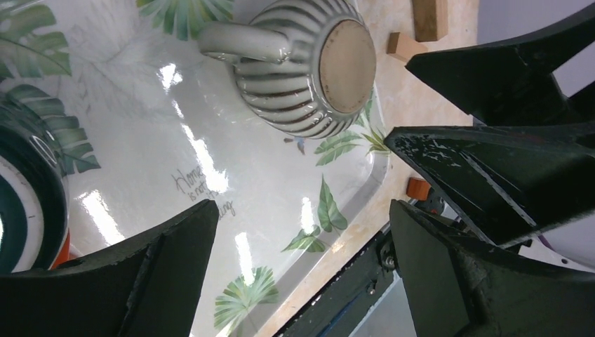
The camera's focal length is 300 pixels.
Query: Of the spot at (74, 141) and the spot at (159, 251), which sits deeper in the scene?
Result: the spot at (74, 141)
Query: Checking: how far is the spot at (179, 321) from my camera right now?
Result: 10.5 cm
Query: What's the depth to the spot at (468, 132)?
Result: 13.7 cm
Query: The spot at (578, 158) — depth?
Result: 12.2 cm
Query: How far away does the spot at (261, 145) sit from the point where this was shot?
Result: 26.2 cm
